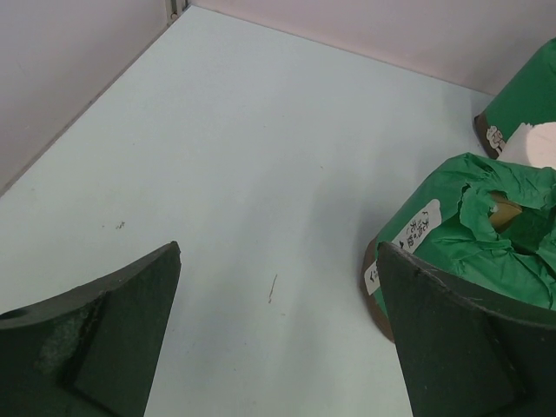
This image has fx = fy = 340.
Operator: How far off are the gripper fingertips from the white-wrapped paper towel roll? No need to be exact.
Robot: 25 cm.
